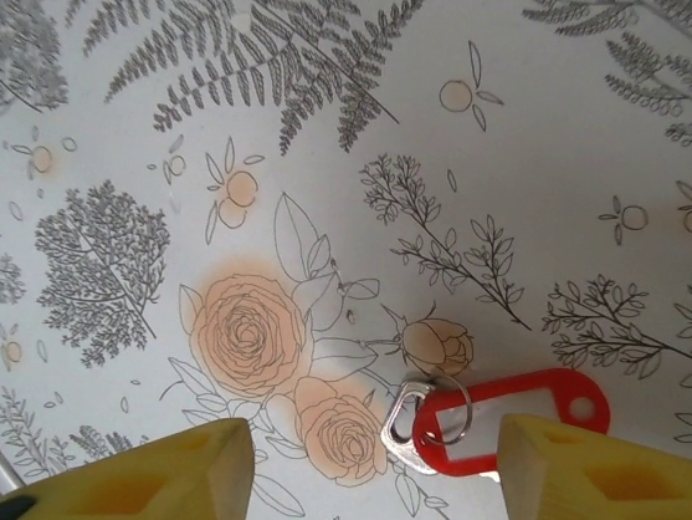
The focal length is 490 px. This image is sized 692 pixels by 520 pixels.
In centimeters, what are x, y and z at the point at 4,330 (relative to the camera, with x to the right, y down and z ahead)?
(-12.8, 2.6, 18.6)

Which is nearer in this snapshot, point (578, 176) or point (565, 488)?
point (565, 488)

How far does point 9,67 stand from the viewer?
17.6cm

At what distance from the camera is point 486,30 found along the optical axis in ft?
0.388

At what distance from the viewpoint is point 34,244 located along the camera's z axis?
0.178m

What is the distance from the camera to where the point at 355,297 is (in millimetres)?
136

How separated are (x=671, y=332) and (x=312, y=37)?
0.119 meters

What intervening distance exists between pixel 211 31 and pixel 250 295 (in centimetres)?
8.0

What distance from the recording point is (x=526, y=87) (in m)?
0.116

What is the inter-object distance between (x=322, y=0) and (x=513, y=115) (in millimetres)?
62

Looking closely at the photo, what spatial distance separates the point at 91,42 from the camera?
0.532 ft

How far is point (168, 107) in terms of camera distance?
153mm

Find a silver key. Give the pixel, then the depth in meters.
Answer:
(406, 427), 0.134 meters

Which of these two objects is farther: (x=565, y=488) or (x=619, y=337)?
(x=619, y=337)

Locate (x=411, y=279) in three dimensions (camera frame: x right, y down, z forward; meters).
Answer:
(0.018, 0.005, 0.130)

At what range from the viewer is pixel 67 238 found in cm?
17.2

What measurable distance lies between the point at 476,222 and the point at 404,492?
77 mm

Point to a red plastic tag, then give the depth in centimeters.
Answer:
(476, 412), 12.5 centimeters
